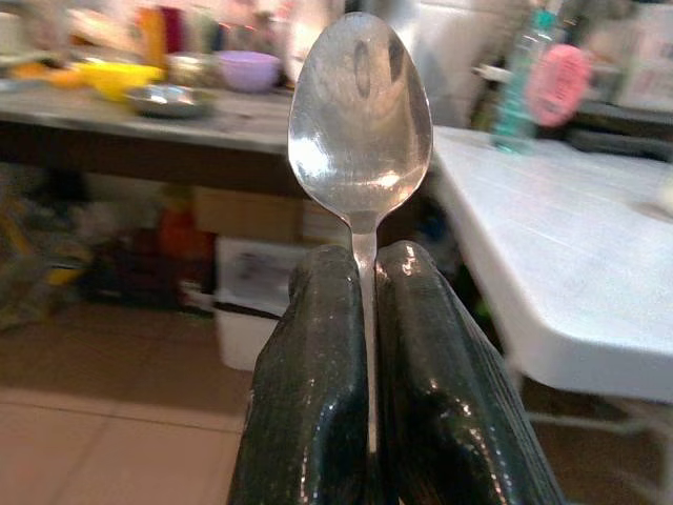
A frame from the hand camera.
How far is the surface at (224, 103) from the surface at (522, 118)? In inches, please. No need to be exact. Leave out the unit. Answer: 22
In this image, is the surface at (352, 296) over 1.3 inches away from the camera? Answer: Yes
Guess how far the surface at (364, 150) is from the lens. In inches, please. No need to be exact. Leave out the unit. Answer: 5
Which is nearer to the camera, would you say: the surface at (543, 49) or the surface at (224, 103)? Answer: surface at (543, 49)
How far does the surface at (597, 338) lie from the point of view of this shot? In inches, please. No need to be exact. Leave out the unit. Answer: 11
